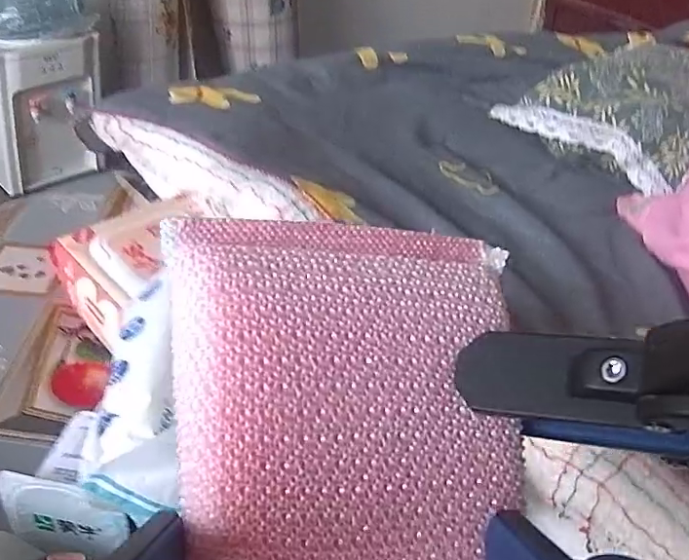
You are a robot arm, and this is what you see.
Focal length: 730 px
Of point (349,30) and point (273,53), the one with the larger depth is point (349,30).
The distance from the camera to point (443,110) exceeds that to point (348,415) by 56.1 cm.
Of point (440,424) and point (493,149), the one farther from the camera is point (493,149).
Measured point to point, point (493,149) and point (443,110) are 8.2 cm apart.
